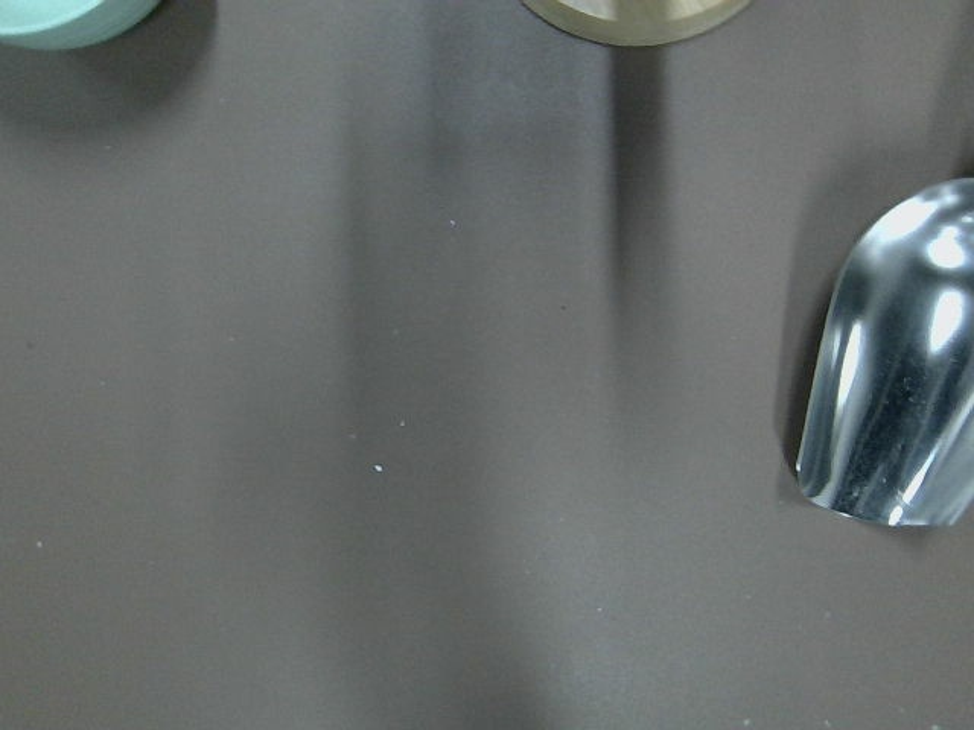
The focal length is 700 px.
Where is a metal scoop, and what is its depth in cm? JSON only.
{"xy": [888, 441], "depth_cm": 29.7}
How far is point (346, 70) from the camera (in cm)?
32.9
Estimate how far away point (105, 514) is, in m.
0.333
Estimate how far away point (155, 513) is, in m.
0.331
